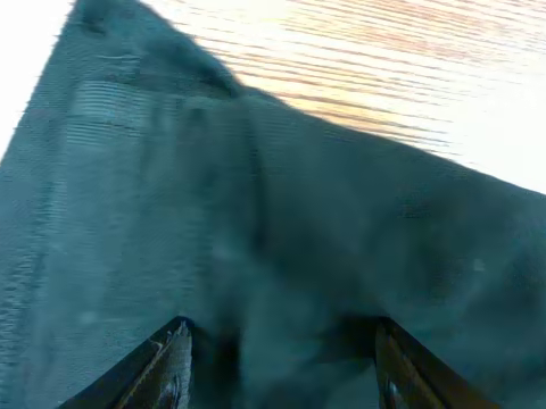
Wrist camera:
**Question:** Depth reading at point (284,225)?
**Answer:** Maybe 9.9 cm.

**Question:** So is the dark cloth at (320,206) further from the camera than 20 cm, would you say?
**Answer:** no

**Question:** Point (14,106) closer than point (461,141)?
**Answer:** yes

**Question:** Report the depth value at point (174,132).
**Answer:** 9.5 cm or so.

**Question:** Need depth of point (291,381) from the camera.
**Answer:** The depth is 10.1 cm.

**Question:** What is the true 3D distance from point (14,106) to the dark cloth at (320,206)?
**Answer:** ~8.1 cm

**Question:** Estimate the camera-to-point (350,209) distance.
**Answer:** It's about 10.2 cm away.

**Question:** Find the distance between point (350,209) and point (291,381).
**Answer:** About 5.0 cm, straight-line.

